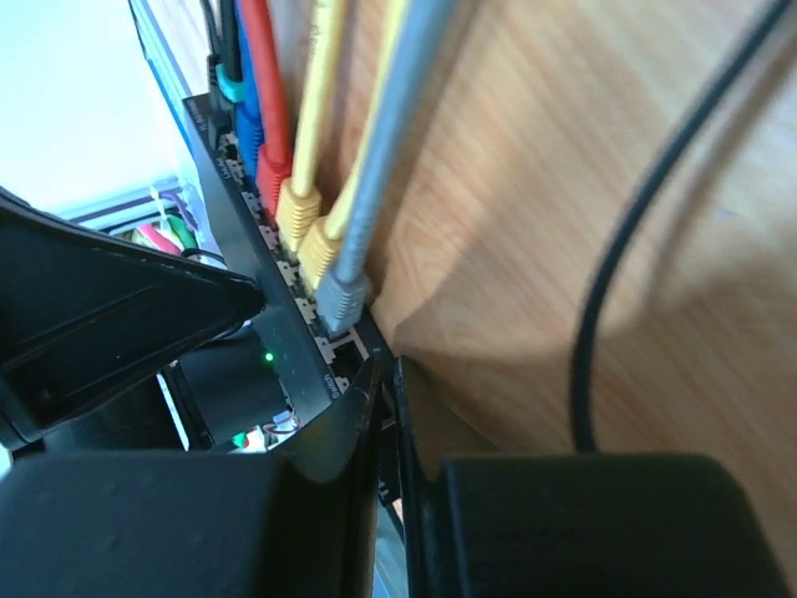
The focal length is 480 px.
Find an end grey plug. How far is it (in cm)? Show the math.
Pixel: (341, 299)
Edge pixels: (316, 292), (361, 308)
Size in pixels = sqrt((361 - 316)^2 + (308 - 292)^2) = 48 px
Physical size: about 1.4 cm
Distance from the camera = focal length * physical size / size in pixels = 480 * 1.4 / 48 = 14.0 cm
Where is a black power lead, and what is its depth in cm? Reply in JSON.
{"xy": [582, 430], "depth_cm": 7.8}
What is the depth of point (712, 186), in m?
0.05
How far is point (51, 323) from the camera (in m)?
0.15
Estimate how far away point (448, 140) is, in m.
0.09
